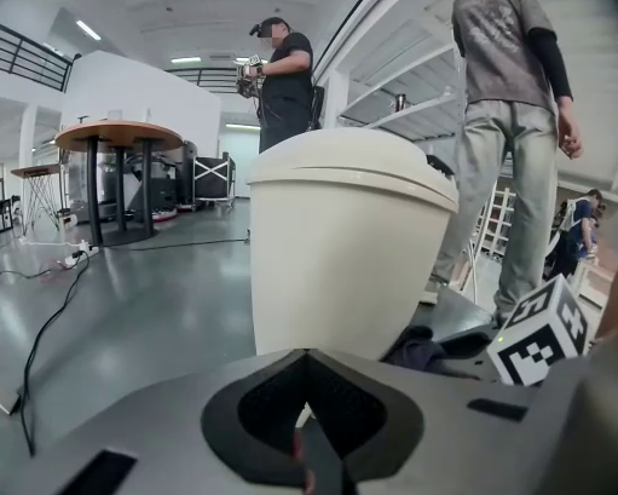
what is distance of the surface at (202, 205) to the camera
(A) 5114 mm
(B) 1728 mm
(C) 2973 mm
C

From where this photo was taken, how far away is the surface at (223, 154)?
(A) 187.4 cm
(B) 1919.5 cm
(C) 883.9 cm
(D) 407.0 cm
D

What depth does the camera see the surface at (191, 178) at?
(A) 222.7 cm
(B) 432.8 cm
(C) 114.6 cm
A

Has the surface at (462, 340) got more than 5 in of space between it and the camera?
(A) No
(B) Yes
B

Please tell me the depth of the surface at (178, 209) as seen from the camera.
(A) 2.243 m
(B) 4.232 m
A

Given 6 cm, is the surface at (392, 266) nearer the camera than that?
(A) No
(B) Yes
A

